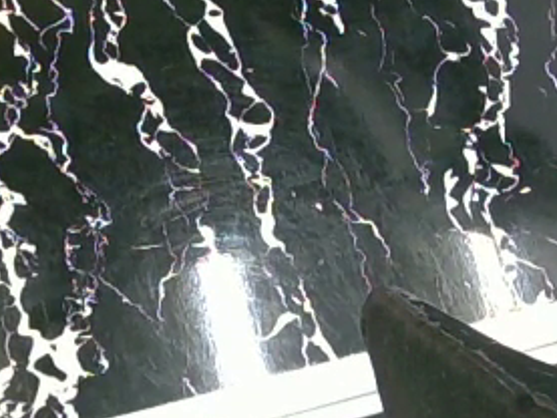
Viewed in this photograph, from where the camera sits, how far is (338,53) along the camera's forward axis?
45.0cm

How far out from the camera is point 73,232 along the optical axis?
0.398 meters

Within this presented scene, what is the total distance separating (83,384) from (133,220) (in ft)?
0.291

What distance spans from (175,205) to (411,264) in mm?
133

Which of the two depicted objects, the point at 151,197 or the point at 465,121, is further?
the point at 465,121

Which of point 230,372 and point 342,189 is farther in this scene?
point 342,189

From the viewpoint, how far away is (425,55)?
1.521 feet

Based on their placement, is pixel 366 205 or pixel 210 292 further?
pixel 366 205

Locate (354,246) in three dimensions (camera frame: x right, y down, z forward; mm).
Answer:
(40, 20, 437)

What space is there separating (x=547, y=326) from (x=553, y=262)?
0.036 meters

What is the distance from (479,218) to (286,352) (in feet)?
0.438

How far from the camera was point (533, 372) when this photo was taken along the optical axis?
4.13 inches

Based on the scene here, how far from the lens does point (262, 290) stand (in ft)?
1.379

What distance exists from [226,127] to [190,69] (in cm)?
3.8

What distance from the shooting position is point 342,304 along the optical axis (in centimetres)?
43.1

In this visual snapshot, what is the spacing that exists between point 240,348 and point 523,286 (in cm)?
16.3

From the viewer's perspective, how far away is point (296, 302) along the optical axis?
16.70 inches

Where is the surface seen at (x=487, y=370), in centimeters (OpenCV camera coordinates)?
(2.6, 2.0, 10.5)

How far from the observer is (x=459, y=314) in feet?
1.465

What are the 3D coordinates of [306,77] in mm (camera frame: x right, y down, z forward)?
(15, -73, 443)

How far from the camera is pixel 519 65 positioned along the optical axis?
1.568ft
